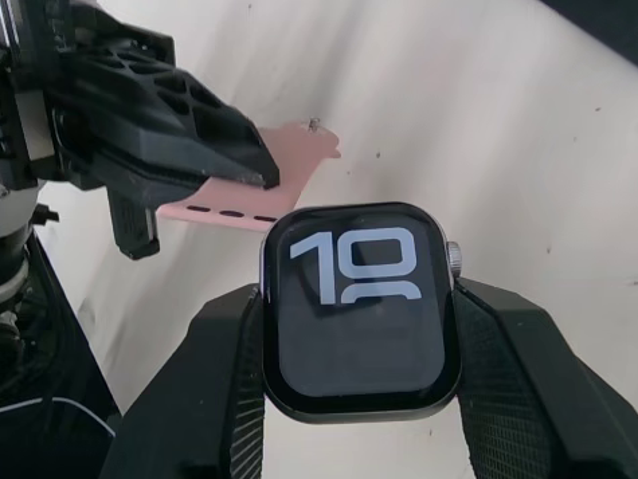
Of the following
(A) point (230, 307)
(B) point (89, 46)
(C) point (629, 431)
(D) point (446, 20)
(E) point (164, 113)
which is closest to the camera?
(C) point (629, 431)

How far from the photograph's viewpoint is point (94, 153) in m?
0.141

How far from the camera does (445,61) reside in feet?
0.728

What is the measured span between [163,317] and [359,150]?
0.173 metres

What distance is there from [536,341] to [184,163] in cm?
8.4

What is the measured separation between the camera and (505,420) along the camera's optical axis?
0.071m

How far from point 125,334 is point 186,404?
333mm

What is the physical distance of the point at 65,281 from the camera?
482 mm

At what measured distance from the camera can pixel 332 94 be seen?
10.69 inches

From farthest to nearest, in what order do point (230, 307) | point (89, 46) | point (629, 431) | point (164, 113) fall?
point (89, 46), point (164, 113), point (230, 307), point (629, 431)

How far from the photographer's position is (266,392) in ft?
0.297

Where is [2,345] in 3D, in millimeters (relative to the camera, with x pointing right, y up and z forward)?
(-182, -61, 299)

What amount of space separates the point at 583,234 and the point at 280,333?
0.113 m

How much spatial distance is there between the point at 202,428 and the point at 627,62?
0.560ft

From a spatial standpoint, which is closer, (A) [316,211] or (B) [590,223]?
(A) [316,211]

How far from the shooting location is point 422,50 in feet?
0.763

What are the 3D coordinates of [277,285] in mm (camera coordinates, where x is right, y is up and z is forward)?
(-8, -8, 97)

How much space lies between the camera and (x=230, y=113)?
0.126 metres

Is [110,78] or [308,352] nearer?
[308,352]

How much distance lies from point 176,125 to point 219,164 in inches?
0.53

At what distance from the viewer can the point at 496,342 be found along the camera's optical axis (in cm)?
7.6

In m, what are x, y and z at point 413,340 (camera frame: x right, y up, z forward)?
(0.016, -0.017, 0.091)

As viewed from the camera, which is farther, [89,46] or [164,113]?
[89,46]
